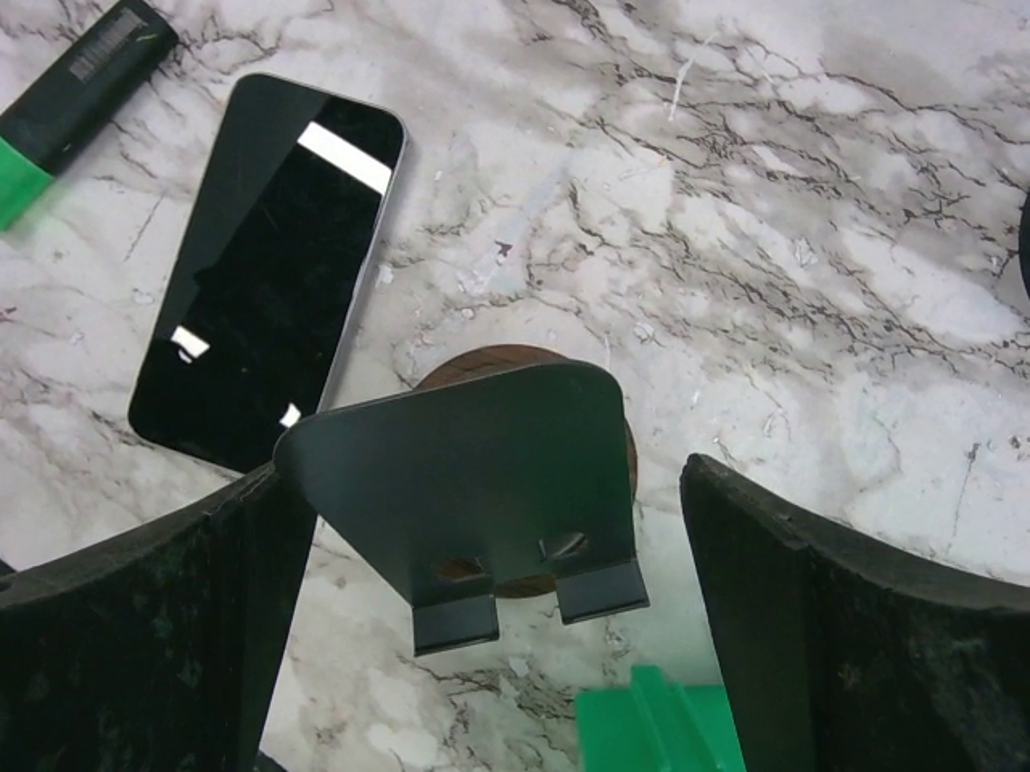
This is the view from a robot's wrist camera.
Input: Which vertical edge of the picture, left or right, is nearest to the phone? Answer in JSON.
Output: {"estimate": "left"}
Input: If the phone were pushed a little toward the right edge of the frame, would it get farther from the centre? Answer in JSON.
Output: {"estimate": "no"}
